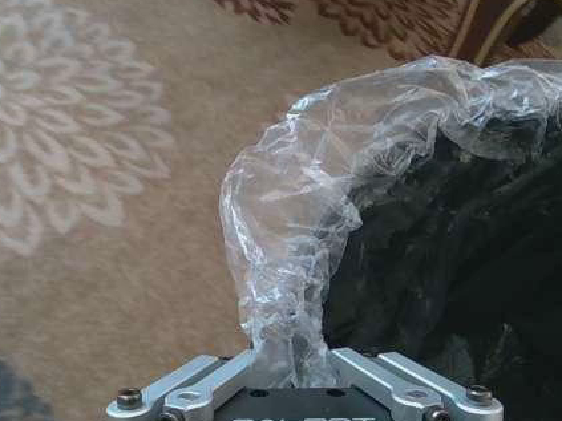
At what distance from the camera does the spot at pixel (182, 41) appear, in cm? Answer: Approximately 84.9 cm.
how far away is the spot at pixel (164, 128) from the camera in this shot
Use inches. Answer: The camera is 28.2 in from the spot at pixel (164, 128).
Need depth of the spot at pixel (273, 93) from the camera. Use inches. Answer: Roughly 34.3 in.
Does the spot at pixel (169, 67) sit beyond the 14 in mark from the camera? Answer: Yes.
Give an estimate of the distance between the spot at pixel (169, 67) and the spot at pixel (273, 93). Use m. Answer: Somewhere around 0.176 m.
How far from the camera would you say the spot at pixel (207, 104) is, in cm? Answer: That's 78.5 cm.
